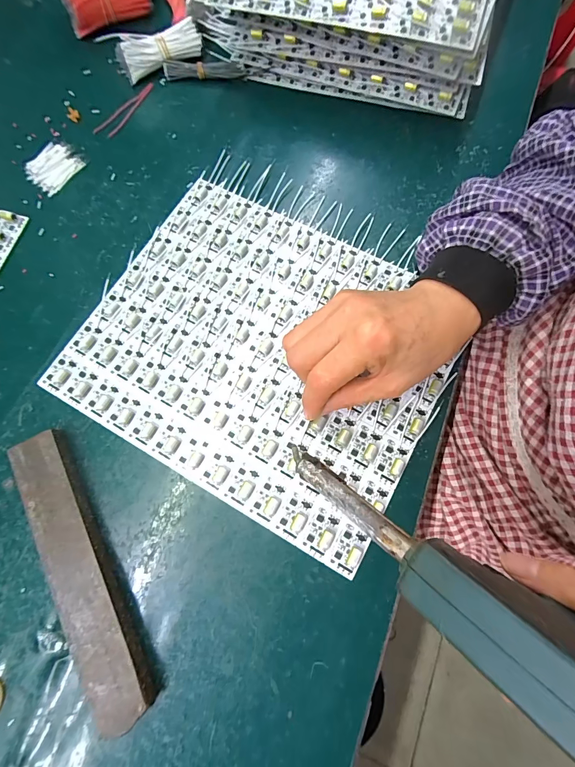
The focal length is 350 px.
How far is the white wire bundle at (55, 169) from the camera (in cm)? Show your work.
Endpoints: (32, 184), (69, 148)
True size ~ 5.2 cm
Apparent size = sqrt((69 - 32)**2 + (184 - 148)**2) = 52 px
Depth = focal length * true size / apparent size = 350 * 5.2 / 52 = 35.0 cm
